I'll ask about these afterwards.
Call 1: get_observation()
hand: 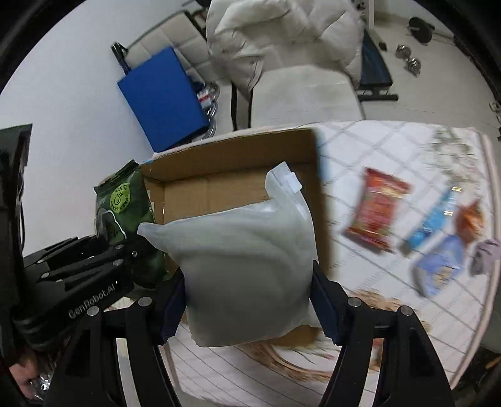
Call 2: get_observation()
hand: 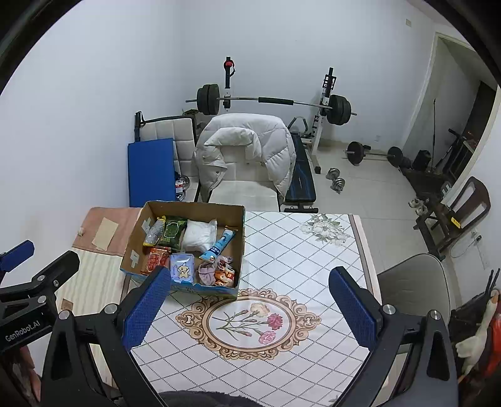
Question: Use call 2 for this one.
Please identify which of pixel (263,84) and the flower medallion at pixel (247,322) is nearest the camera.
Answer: Comparing pixel (263,84) and the flower medallion at pixel (247,322), the smaller distance from the camera belongs to the flower medallion at pixel (247,322).

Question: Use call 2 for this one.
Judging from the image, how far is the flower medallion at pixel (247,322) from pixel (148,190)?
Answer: Straight-line distance, the flower medallion at pixel (247,322) to pixel (148,190): 933 mm.

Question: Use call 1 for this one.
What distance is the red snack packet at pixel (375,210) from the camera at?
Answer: The red snack packet at pixel (375,210) lies at roughly 224 mm from the camera.

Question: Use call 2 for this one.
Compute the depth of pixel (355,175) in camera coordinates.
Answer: The distance between the lens and pixel (355,175) is 1989 mm.

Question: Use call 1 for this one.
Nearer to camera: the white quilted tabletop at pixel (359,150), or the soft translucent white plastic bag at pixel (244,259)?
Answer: Of the white quilted tabletop at pixel (359,150) and the soft translucent white plastic bag at pixel (244,259), the lower depth value goes to the soft translucent white plastic bag.

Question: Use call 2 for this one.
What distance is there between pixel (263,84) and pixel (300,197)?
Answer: The segment joining pixel (263,84) and pixel (300,197) has a length of 1277 mm.

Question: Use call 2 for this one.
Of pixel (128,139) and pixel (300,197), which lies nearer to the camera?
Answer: Comparing pixel (128,139) and pixel (300,197), the smaller distance from the camera belongs to pixel (128,139).

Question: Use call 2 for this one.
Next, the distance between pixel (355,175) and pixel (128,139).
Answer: From pixel (355,175) to pixel (128,139) it is 2234 mm.

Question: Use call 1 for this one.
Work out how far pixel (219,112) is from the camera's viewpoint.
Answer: Pixel (219,112) appears at a camera distance of 724 mm.

